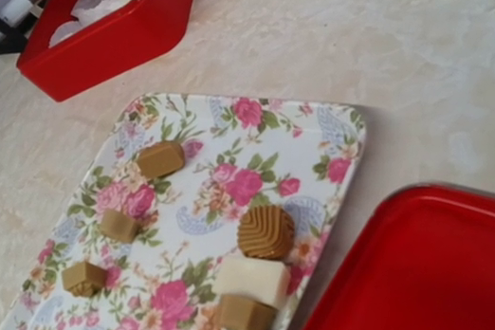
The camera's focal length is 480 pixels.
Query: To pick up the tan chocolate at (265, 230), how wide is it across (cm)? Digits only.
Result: 2.8
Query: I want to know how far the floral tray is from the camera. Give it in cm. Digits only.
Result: 29.4
